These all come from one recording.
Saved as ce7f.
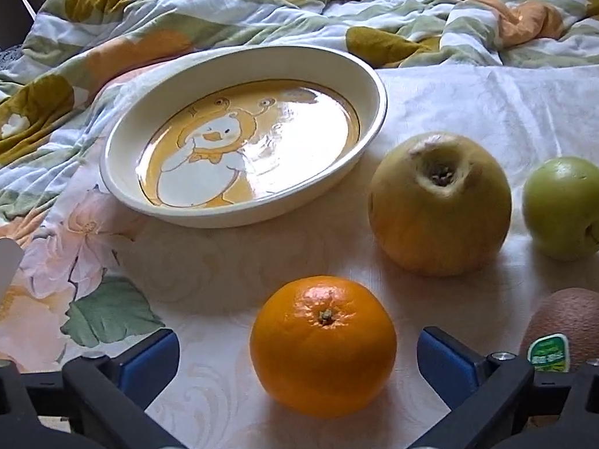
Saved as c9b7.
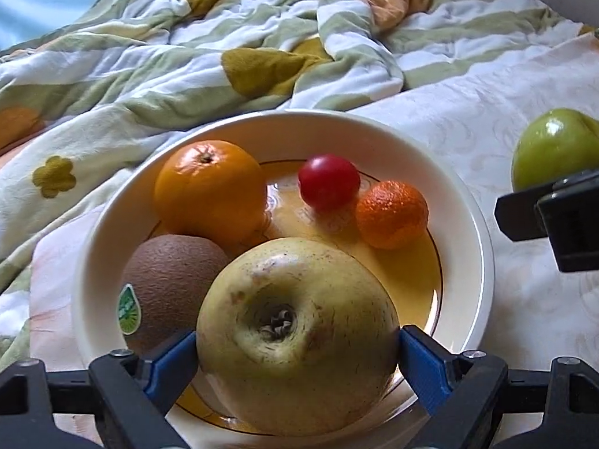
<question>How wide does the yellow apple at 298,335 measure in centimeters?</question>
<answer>6.1cm</answer>
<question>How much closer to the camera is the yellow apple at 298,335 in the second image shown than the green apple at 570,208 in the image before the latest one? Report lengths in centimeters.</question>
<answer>5.6cm</answer>
